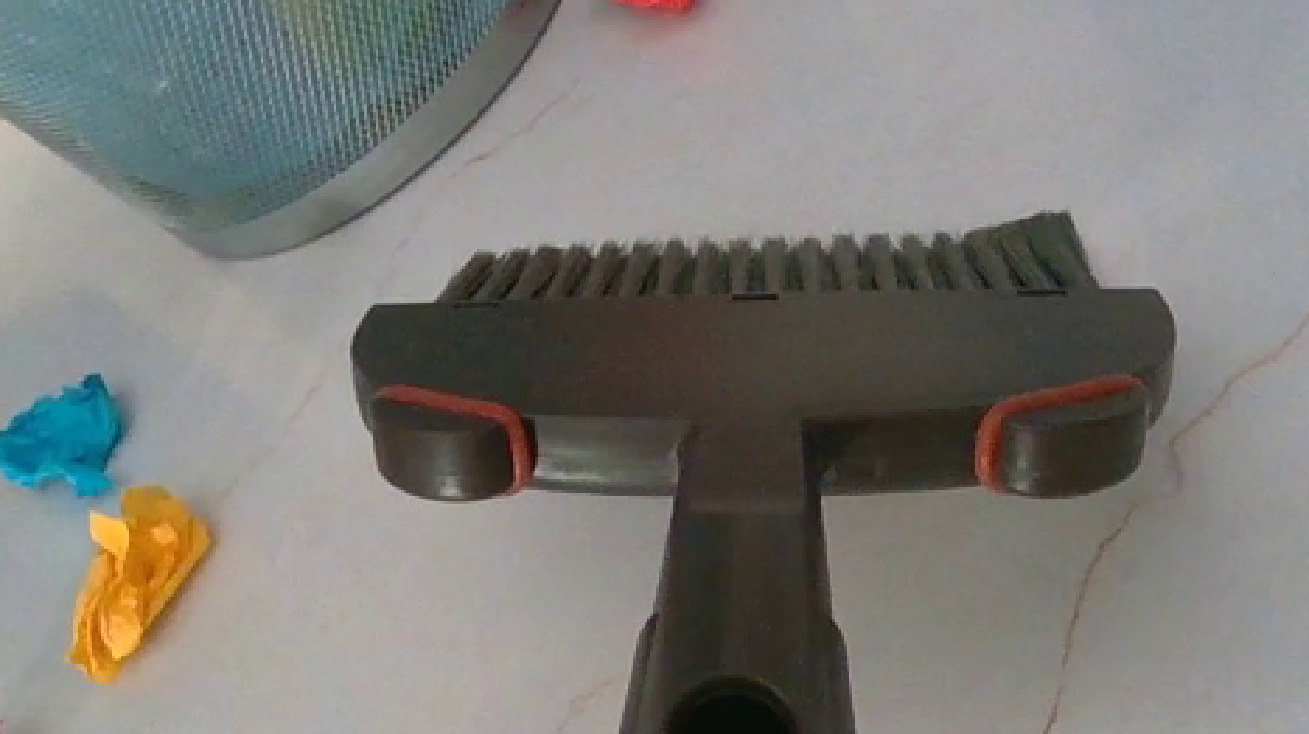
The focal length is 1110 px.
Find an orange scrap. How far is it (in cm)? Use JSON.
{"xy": [135, 575], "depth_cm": 33.1}
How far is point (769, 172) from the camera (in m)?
0.31
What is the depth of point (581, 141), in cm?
35.5
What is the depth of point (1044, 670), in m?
0.21
